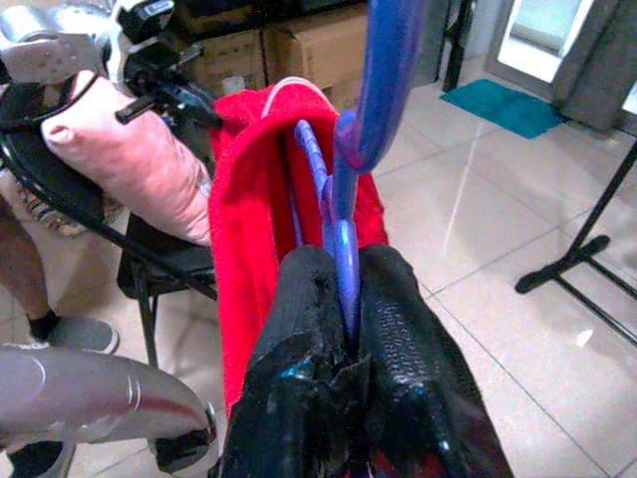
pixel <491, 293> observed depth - 112.4 cm
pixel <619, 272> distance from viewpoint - 115.3 cm
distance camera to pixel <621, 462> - 83.7 cm
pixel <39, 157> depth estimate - 62.6 cm
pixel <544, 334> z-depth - 102.9 cm
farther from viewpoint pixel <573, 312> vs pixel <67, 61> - Pixel <573, 312>
